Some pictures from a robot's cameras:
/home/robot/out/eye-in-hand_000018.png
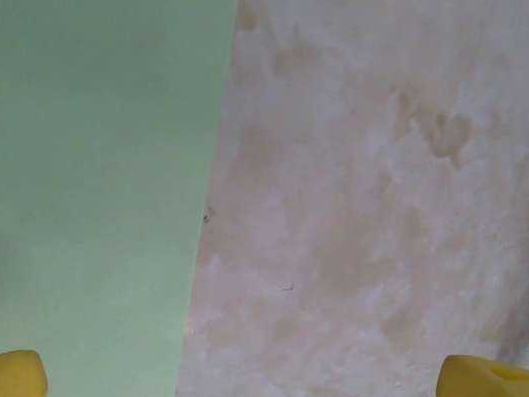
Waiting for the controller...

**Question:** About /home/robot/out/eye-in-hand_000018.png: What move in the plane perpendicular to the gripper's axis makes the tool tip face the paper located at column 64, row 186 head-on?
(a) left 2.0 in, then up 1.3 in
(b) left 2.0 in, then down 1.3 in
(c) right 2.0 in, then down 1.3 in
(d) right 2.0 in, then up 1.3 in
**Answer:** a

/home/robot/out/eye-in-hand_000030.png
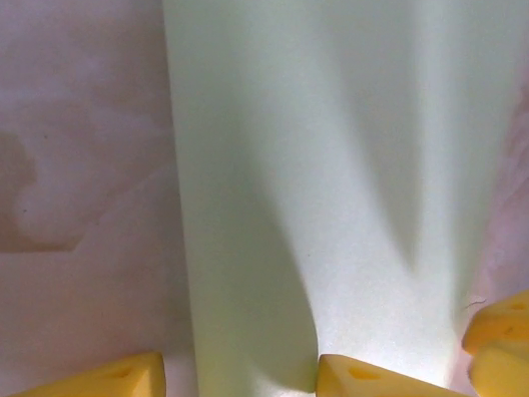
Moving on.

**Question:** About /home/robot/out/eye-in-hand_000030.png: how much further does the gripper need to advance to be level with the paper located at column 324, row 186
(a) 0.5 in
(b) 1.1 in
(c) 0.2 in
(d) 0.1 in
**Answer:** b

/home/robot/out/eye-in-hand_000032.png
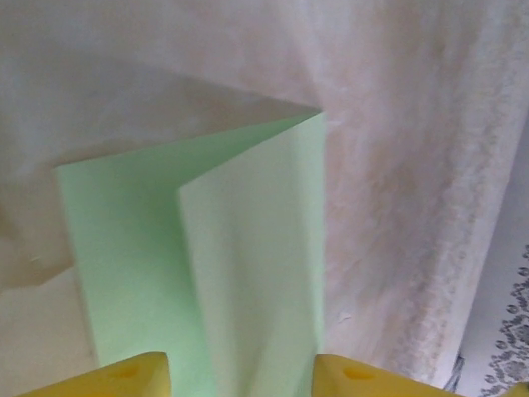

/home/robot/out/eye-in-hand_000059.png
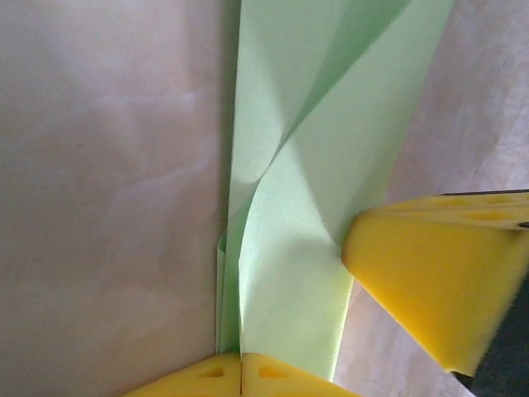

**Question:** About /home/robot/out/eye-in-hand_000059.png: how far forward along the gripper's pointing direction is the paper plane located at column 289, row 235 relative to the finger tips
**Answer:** 0.6 in

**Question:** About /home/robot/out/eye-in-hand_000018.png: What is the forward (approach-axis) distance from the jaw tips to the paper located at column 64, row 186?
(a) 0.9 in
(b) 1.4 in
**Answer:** b

